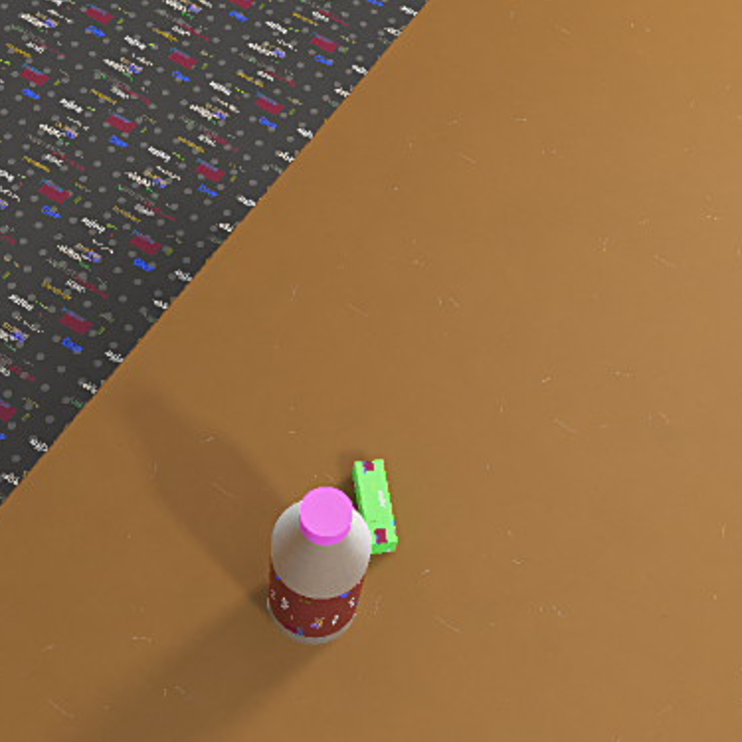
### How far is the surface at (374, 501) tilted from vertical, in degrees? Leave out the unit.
90

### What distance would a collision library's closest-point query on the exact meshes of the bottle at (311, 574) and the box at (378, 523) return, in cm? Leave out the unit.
2.1

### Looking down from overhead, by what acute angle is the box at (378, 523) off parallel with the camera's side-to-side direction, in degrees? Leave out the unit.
81

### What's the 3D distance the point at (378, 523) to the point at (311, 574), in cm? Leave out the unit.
13.0

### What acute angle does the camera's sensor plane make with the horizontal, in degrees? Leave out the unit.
31

